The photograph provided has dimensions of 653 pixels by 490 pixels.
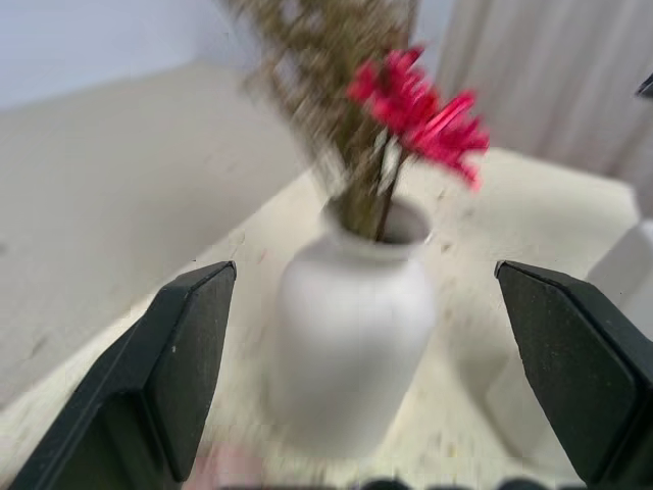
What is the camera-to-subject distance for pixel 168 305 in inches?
2.91

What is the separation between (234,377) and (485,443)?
0.160m

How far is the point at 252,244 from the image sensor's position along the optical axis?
37.1 cm

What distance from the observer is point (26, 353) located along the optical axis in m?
0.250

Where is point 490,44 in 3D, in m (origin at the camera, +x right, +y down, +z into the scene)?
(0.421, -0.525, 1.027)

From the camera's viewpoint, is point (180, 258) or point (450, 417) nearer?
point (450, 417)

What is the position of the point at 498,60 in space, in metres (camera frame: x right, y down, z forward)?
(0.445, -0.486, 1.035)

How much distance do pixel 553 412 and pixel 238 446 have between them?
0.186m

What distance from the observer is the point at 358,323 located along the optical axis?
0.159 m

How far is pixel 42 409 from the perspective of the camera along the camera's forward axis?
8.77 inches

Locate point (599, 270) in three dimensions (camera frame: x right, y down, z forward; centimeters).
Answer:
(13.2, 1.1, 19.4)

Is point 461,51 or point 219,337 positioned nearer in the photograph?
point 219,337

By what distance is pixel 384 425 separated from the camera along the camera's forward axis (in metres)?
0.215

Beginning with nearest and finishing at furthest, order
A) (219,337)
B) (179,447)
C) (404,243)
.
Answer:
(179,447) → (219,337) → (404,243)

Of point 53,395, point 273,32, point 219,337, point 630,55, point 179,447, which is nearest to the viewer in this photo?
point 179,447

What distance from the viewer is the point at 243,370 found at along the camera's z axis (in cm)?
26.0

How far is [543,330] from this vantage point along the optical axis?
0.275ft

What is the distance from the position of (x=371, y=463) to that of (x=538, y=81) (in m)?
1.080

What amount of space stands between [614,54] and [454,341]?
0.956m

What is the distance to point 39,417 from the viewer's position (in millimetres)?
219

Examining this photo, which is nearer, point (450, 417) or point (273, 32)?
point (273, 32)

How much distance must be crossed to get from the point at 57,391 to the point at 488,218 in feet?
1.436

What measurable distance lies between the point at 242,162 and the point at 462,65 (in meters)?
0.854
